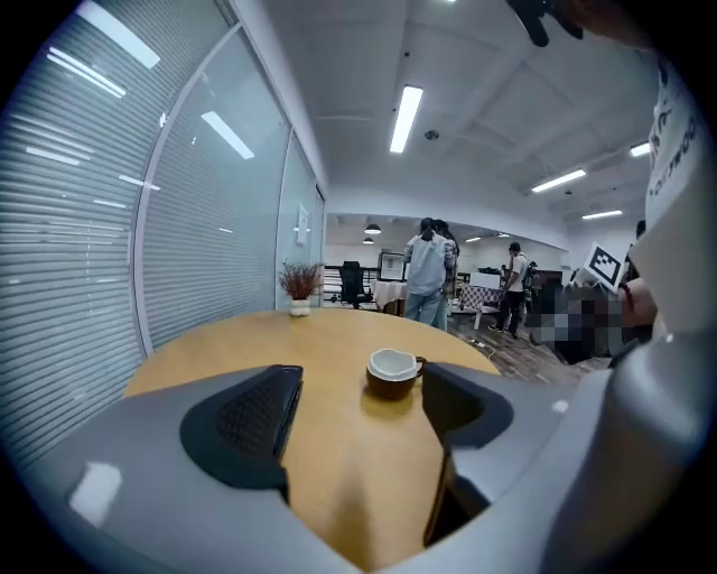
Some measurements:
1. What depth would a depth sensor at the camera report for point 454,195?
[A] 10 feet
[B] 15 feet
A
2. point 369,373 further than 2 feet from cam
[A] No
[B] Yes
A
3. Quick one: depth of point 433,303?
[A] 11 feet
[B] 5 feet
B
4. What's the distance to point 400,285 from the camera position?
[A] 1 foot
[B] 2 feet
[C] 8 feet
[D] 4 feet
C
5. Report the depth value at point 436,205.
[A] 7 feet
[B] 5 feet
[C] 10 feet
C
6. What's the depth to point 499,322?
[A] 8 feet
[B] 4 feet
A
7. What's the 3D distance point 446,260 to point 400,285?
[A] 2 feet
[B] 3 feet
B
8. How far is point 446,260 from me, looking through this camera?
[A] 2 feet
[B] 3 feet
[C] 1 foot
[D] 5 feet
D
